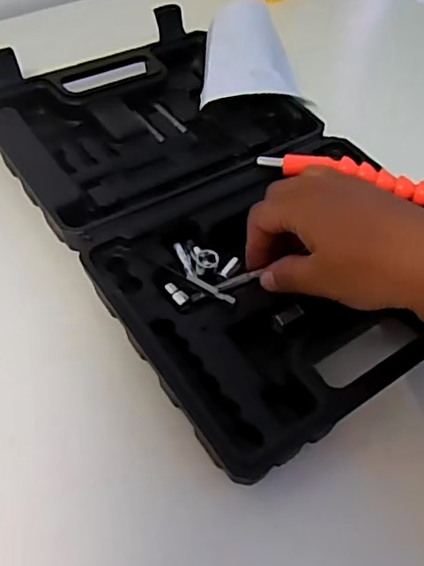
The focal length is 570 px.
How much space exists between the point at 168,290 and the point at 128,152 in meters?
0.128

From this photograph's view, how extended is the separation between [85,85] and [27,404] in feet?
0.829

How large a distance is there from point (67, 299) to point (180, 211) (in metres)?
0.088

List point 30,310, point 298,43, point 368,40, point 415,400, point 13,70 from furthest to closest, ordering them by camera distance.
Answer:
1. point 298,43
2. point 368,40
3. point 13,70
4. point 30,310
5. point 415,400

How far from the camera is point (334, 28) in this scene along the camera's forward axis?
794 millimetres

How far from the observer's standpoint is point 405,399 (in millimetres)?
315

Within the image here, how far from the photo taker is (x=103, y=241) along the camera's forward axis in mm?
338

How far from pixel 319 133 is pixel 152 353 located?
219mm

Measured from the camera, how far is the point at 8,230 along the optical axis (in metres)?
0.387

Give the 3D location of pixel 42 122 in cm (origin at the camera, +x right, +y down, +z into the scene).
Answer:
(-12.8, -12.1, 43.2)

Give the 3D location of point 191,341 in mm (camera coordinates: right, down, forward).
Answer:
(-11, 32, 310)

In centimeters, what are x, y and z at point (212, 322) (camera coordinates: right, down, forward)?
(0.0, 2.2, 31.9)

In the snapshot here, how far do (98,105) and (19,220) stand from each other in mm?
108

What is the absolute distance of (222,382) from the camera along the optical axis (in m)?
0.296

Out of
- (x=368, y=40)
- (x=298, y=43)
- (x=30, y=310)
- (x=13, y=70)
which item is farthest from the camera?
(x=298, y=43)

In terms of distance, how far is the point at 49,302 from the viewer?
13.82 inches

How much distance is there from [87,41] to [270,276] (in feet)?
1.523

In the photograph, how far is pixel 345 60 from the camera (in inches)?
31.51

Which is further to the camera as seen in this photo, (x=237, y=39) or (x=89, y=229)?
(x=237, y=39)

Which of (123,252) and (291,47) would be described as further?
(291,47)

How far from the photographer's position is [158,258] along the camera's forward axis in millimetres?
342

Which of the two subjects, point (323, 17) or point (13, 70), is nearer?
point (13, 70)

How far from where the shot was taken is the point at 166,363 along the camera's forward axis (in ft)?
0.951
